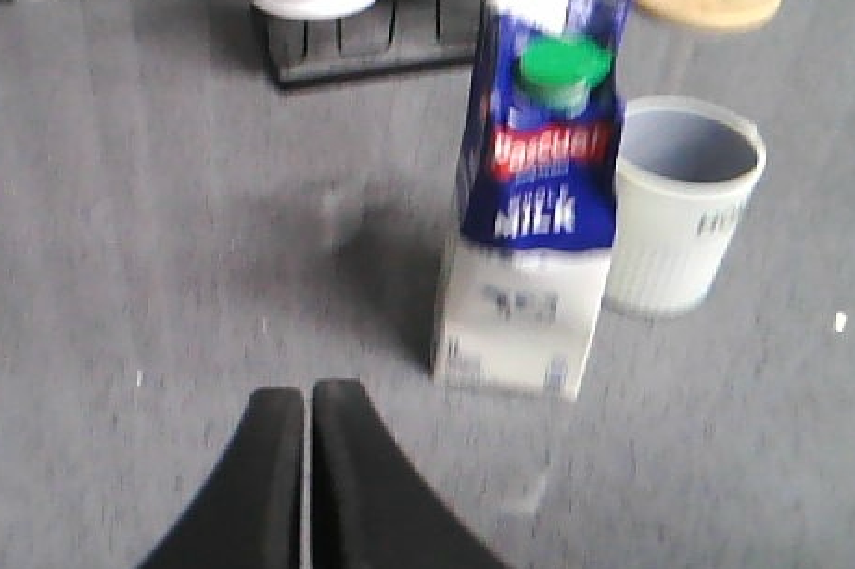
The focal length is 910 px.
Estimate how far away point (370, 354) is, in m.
0.494
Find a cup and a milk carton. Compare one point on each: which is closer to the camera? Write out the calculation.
Cup: pixel (690, 156), depth ≈ 52.4 cm
Milk carton: pixel (525, 264), depth ≈ 40.7 cm
Compare the depths: 40.7 < 52.4
Closer: milk carton
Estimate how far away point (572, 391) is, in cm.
47.0
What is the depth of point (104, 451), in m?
0.447
